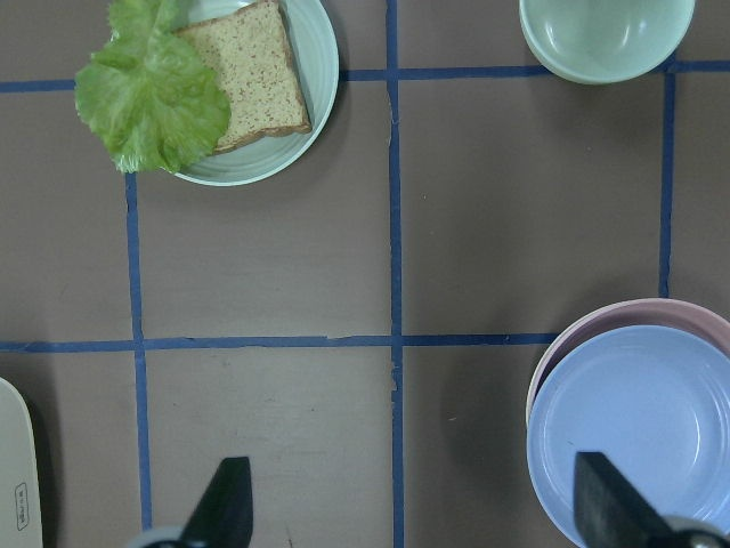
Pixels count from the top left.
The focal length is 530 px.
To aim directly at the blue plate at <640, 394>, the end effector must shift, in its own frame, down.
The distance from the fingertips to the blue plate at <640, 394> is 40 centimeters.
